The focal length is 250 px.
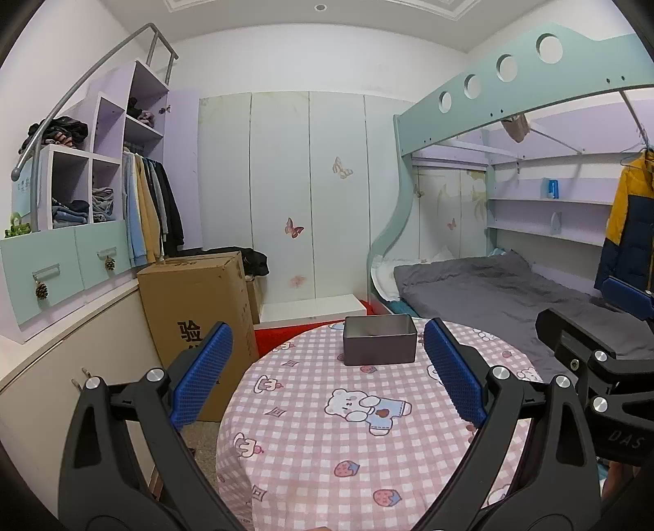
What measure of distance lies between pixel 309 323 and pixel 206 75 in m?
1.863

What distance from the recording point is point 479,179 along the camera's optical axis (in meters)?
1.807

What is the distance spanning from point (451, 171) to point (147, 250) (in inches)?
82.14

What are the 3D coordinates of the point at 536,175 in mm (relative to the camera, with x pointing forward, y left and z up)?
(1314, -1517, 557)

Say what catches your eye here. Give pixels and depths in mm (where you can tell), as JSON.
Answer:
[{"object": "cardboard box", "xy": [196, 302], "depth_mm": 891}, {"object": "grey blanket", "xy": [503, 294], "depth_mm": 1109}, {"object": "pink checked cloth", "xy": [319, 441], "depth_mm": 270}, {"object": "white cabinet", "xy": [53, 351]}, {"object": "dark grey open metal box", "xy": [379, 339], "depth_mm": 439}]

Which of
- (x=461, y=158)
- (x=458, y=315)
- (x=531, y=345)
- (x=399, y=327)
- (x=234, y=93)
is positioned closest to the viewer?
(x=399, y=327)

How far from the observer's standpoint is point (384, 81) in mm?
1589

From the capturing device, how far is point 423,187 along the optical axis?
5.695ft

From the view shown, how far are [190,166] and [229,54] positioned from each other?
37.09 inches

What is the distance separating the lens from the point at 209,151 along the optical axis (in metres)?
1.445

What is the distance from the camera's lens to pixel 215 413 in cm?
97.2

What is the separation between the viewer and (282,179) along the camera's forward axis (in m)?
1.569

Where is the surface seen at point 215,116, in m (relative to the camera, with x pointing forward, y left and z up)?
(1.410, 0.768, 0.921)

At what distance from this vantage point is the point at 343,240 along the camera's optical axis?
5.591 feet

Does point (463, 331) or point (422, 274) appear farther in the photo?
point (422, 274)

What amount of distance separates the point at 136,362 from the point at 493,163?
2.708 m

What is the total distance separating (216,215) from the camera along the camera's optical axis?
4.994 ft

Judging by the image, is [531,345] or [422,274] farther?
[422,274]
